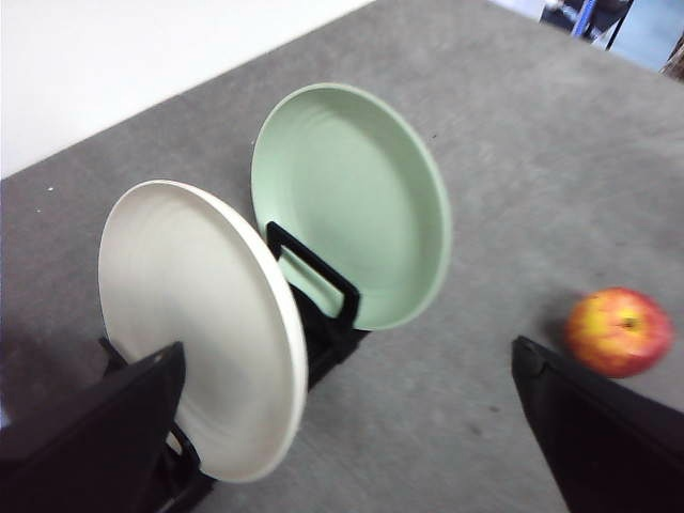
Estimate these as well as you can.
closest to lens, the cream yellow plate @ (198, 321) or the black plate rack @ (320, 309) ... the cream yellow plate
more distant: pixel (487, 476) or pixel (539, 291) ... pixel (539, 291)
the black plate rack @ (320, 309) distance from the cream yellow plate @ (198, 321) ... 0.116 m
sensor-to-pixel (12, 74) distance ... 0.476 m
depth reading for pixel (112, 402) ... 0.096 m
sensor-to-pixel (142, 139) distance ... 0.581 m
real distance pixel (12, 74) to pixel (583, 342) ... 0.584 m
